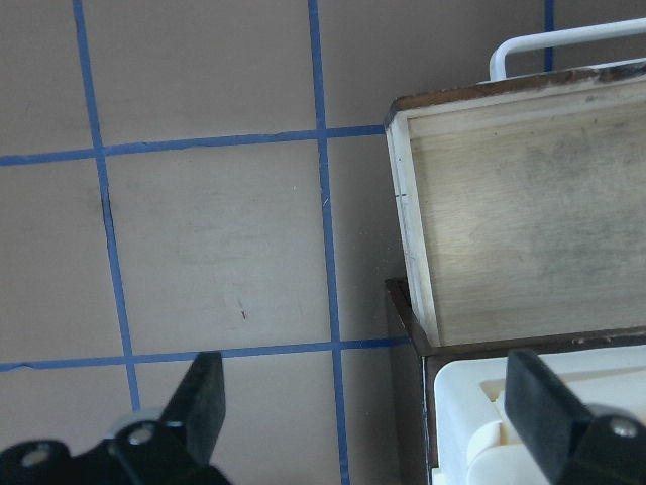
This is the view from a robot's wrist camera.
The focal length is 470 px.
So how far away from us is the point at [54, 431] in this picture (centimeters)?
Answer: 55.5 cm
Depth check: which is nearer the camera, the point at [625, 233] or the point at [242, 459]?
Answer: The point at [625, 233]
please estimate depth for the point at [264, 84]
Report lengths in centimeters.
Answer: 49.2 cm
